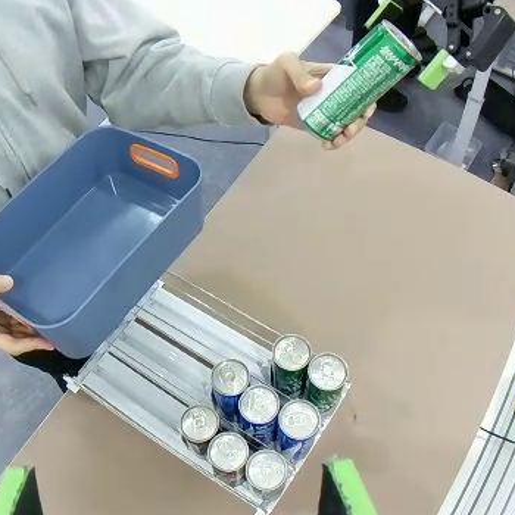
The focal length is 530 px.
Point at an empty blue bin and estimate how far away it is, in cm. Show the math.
Pixel: (86, 233)
Endpoints: (15, 315), (160, 143)
Apparent size = sqrt((160 - 15)**2 + (315 - 143)**2) = 225 px
True size ~ 29.1 cm
Depth = focal length * true size / apparent size = 530 * 29.1 / 225 = 68.5 cm
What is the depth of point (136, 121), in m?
0.746
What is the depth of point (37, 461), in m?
0.803
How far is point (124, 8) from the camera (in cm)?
68.0
